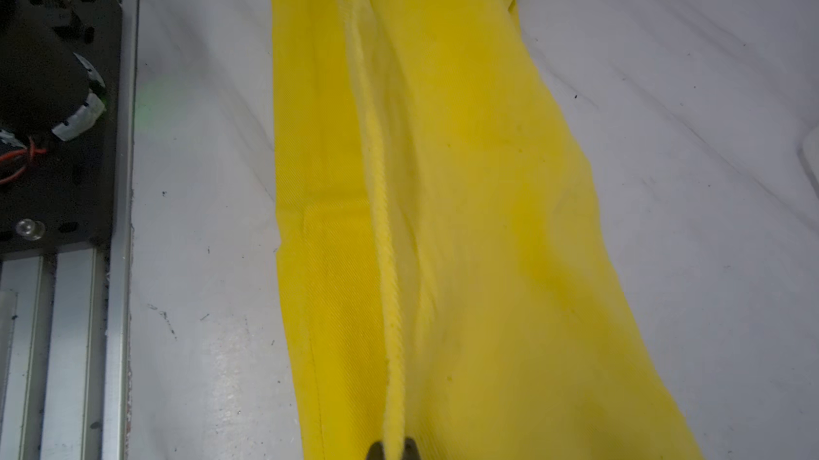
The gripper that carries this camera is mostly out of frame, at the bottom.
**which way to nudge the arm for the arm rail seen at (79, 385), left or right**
I'd say left.

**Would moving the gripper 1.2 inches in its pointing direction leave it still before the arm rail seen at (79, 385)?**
Yes

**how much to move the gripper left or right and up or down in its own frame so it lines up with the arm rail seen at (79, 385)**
Move the gripper 6.7 inches to the left and 1.8 inches down.

